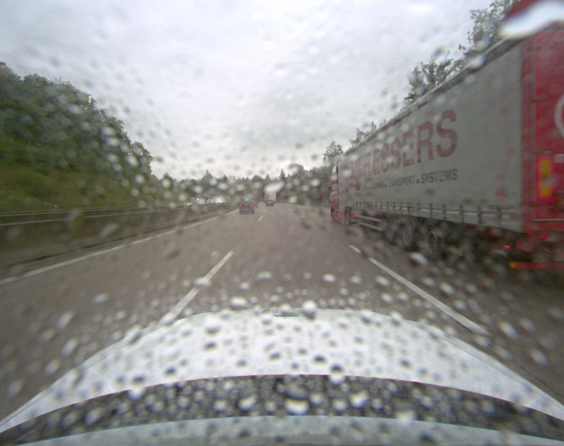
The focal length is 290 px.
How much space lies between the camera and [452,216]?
5873mm

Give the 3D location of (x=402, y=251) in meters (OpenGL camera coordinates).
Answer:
(3.39, -0.77, -8.23)

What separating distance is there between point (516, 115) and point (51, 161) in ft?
205

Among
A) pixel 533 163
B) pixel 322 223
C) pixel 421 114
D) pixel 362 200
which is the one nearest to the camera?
pixel 533 163

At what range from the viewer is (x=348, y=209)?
1532 cm

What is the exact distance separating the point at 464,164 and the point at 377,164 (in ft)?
15.8

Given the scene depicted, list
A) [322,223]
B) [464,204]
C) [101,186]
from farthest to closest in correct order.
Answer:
[101,186] → [322,223] → [464,204]

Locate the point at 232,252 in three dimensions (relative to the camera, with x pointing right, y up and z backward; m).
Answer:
(-1.49, -0.83, -8.75)

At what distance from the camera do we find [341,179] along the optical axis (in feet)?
56.7

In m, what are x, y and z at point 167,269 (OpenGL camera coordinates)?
(-2.56, -1.02, -6.59)

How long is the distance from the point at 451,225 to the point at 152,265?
6.77 meters

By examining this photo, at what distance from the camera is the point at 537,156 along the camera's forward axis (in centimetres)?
365

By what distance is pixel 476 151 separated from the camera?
16.6 ft

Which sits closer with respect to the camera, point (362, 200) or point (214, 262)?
point (214, 262)

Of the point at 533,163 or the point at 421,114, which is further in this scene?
the point at 421,114

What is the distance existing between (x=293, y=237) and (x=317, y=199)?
6842cm

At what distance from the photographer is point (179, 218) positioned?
19402mm

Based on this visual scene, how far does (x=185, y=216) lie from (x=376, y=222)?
13.2 meters

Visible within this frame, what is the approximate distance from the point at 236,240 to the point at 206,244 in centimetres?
122

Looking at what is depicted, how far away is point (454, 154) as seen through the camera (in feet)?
18.8

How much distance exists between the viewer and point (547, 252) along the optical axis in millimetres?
3609

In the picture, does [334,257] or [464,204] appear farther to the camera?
[334,257]

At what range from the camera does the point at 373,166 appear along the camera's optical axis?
1089 cm
